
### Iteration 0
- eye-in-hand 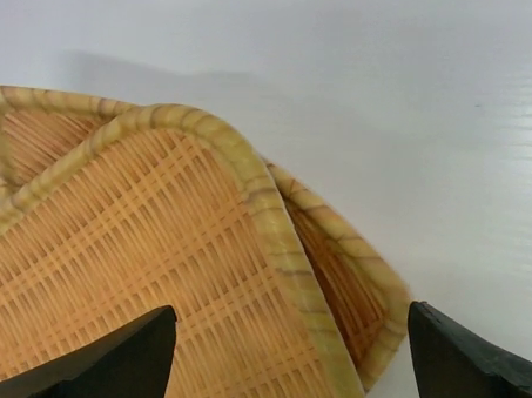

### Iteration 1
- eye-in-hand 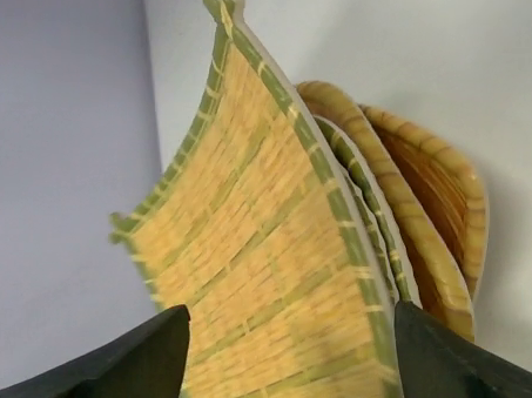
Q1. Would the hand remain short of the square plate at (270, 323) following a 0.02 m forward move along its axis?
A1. Yes.

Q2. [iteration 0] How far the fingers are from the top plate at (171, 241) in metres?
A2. Roughly 0.076 m.

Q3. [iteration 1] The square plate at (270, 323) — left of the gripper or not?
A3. Yes.

